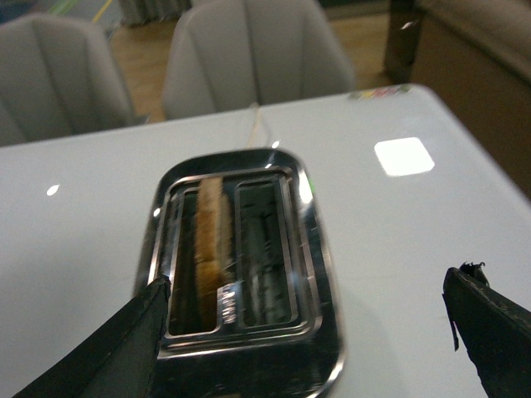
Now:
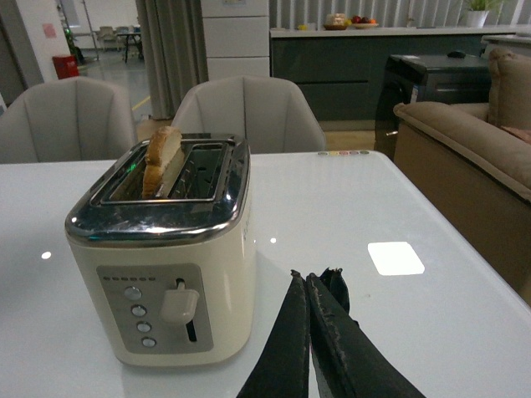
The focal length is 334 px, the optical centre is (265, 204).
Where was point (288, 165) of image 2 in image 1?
[318, 119]
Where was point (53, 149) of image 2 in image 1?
[33, 114]
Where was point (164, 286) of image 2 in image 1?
out of view
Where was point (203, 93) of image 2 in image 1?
[196, 23]
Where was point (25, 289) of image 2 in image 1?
[68, 340]
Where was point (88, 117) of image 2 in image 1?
[63, 71]
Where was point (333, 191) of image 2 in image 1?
[377, 156]
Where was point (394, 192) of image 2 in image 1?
[449, 152]
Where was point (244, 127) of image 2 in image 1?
[252, 62]
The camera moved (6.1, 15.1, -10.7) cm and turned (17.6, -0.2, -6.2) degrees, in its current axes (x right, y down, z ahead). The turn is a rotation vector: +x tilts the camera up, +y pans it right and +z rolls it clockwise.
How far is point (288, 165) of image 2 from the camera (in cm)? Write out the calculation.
Match in image 1: (318, 119)
Lens distortion: small
Without the rotation = (318, 119) rotated by (-17.6, 0.2, 6.2) degrees = (321, 229)
Shift in y = 229 − 165 = 64 px
Pixels from centre = 229 − 204 = 25 px
Depth = (focal length × move down − pixels from centre × move ahead) / shift = (334 × 15.1 − 25 × (-10.7)) / 64 = (5043.4 − (-267.5)) / 64 = 5310.9 / 64 = 83.0 cm
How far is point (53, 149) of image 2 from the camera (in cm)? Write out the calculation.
Match in image 1: (33, 114)
Lens distortion: small
Without the rotation = (33, 114) rotated by (-17.6, 0.2, 6.2) degrees = (50, 195)
Shift in y = 195 − 149 = 46 px
Pixels from centre = 195 − 204 = -9 px
Depth = (focal length × move down − pixels from centre × move ahead) / shift = (334 × 15.1 − (-9) × (-10.7)) / 46 = (5043.4 − 96.3) / 46 = 4947.1 / 46 = 107.5 cm
